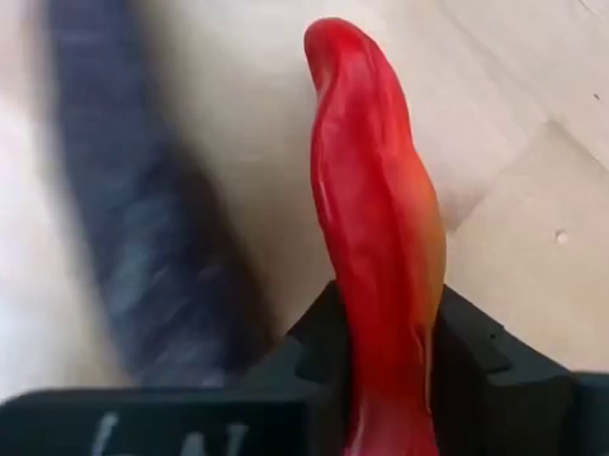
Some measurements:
Query: Could you check which is nearer to the camera, pixel [64, 63] or pixel [603, 51]?
(A) pixel [603, 51] (B) pixel [64, 63]
Result: (B) pixel [64, 63]
Query: Estimate the camera's range to pixel [501, 209].
(A) 63 mm (B) 32 mm (C) 16 mm (D) 126 mm
Result: (D) 126 mm
Query: Can you tell if pixel [330, 337] is closer to the camera than pixel [485, 33]?
(A) Yes (B) No
Result: (A) Yes
Query: How far back from the lens is pixel [236, 276]?
(A) 58 mm (B) 29 mm (C) 116 mm (D) 229 mm
Result: (C) 116 mm
Query: From where this photo was taken, how far away is pixel [575, 119]?
(A) 121 mm (B) 255 mm
Result: (A) 121 mm
Query: Length of the straight line joining pixel [603, 51] and pixel [501, 209]?
(A) 111 mm (B) 28 mm (C) 14 mm (D) 56 mm
Result: (D) 56 mm
